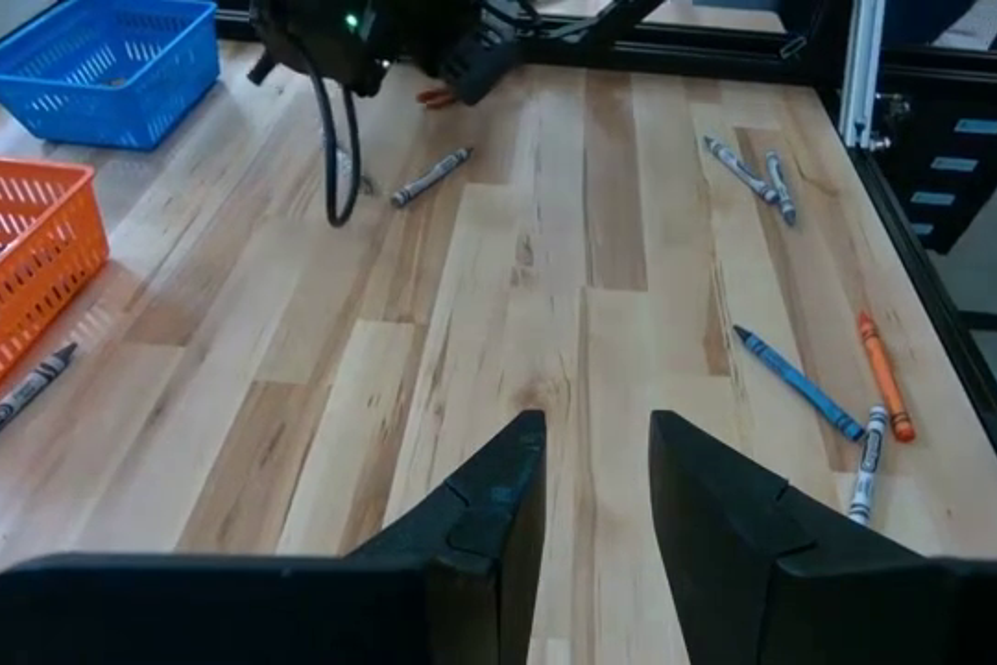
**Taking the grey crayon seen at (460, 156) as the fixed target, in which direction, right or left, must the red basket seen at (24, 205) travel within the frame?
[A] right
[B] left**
A

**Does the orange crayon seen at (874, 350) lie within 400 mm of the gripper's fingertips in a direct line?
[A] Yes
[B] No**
A

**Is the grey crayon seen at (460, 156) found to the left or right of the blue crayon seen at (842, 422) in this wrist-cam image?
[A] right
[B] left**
B

